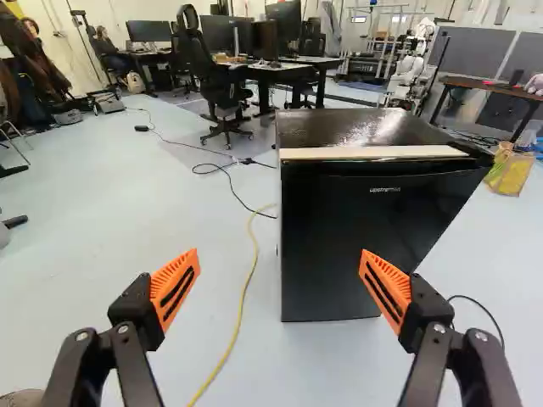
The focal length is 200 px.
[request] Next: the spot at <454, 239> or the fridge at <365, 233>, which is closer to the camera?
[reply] The fridge at <365, 233>
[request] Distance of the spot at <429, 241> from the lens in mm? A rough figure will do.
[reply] 576mm
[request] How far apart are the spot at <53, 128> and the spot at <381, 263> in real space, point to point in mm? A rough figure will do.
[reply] 4819mm
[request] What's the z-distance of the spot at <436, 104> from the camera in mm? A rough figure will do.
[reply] 2721mm
